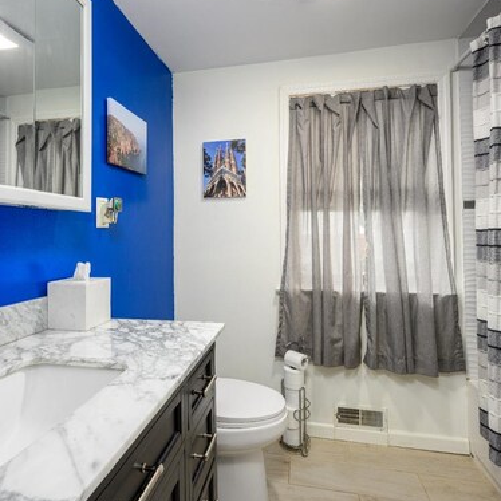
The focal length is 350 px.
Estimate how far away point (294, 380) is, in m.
2.086
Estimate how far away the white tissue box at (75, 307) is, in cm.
124.4
